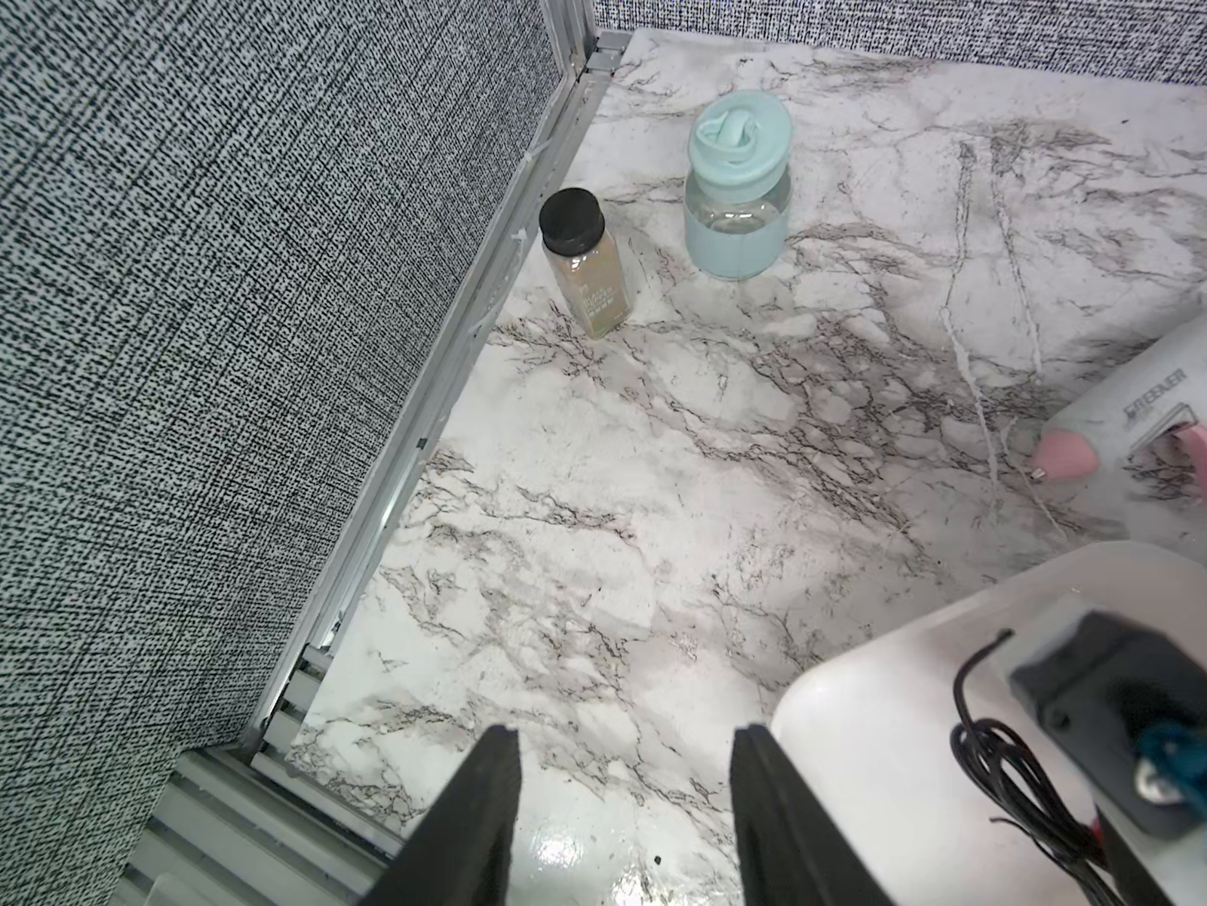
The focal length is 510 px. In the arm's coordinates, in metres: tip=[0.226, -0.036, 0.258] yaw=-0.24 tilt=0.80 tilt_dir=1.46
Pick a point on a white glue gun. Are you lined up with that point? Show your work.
White glue gun: at (1184, 388)
Going straight down, the gripper lands at: (665, 673)
Error right in the picture ≈ 0.316 m
Error up in the picture ≈ 0.151 m
Picture right, in the arm's axes = (cos(yaw), sin(yaw)) = (cos(-0.24), sin(-0.24)) = (0.971, -0.238)
Picture up, in the arm's axes = (-sin(yaw), cos(yaw)) = (0.238, 0.971)
Move = error right * picture right + error up * picture up = 0.316 * (0.971, -0.238) + 0.151 * (0.238, 0.971) = (0.343, 0.071) m
Goal = tip + move = (0.226, -0.036) + (0.343, 0.071) = (0.569, 0.035) m
Distance to move = sqrt(0.343^2 + 0.071^2) = 0.350 m
Lined up (within 0.02 m)? 0.350 >= 0.02, so no
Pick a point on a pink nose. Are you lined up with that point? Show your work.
Pink nose: at (1064, 457)
Going straight down, the gripper lands at: (665, 673)
Error right in the picture ≈ 0.251 m
Error up in the picture ≈ 0.118 m
Picture right, in the arm's axes = (cos(yaw), sin(yaw)) = (cos(-0.24), sin(-0.24)) = (0.971, -0.238)
Picture up, in the arm's axes = (-sin(yaw), cos(yaw)) = (0.238, 0.971)
Move = error right * picture right + error up * picture up = 0.251 * (0.971, -0.238) + 0.118 * (0.238, 0.971) = (0.272, 0.055) m
Goal = tip + move = (0.226, -0.036) + (0.272, 0.055) = (0.498, 0.019) m
Distance to move = sqrt(0.272^2 + 0.055^2) = 0.278 m
Lined up (within 0.02 m)? 0.278 >= 0.02, so no
